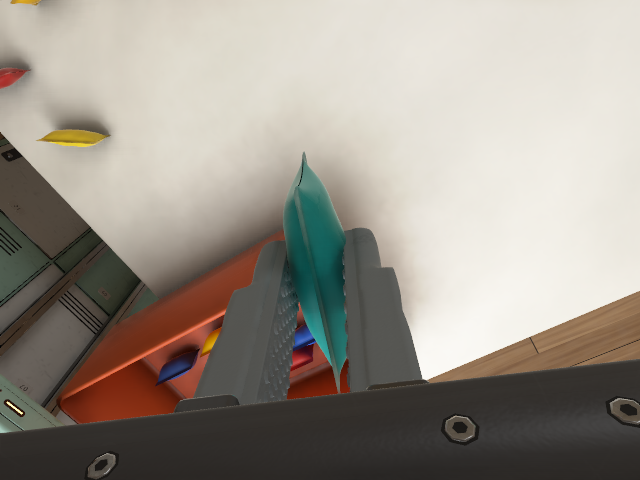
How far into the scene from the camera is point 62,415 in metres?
0.797

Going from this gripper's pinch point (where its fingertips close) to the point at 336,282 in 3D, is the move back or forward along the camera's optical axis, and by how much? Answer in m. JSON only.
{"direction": "back", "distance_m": 0.019}

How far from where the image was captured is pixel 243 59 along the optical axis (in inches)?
20.14

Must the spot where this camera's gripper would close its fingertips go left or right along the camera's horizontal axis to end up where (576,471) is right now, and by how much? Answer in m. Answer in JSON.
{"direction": "right", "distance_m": 0.029}

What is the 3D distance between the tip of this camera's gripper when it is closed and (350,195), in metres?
0.441

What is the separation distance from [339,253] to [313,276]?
16 mm

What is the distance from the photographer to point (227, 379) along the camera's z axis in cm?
9.0

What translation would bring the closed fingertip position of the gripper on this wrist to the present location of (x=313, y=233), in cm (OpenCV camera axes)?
(-0.2, -0.9, -3.0)

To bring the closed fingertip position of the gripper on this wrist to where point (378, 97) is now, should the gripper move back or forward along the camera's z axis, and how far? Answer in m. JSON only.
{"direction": "forward", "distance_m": 0.374}

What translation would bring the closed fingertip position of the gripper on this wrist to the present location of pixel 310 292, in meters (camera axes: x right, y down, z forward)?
(-0.003, 0.010, -0.019)

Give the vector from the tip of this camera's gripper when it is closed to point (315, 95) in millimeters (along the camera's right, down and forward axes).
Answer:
(-6, -187, 375)

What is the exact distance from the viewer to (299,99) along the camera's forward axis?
1.741 ft

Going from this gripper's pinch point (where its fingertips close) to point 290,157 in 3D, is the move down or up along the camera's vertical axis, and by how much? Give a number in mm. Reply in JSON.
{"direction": "up", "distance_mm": 117}

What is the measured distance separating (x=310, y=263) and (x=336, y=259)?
0.016 m

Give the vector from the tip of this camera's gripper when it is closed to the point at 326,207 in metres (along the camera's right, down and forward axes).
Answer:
(0.002, -0.016, -0.025)

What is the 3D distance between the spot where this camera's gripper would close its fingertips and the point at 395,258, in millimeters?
490

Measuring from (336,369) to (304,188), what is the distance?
62 millimetres

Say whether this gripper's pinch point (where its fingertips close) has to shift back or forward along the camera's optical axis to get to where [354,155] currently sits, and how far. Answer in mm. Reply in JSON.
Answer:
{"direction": "forward", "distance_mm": 408}

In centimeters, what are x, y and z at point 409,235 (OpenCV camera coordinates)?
(12.9, -0.7, 61.1)

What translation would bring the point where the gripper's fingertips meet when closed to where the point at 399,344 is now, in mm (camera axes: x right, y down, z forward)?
(16, 15, -63)
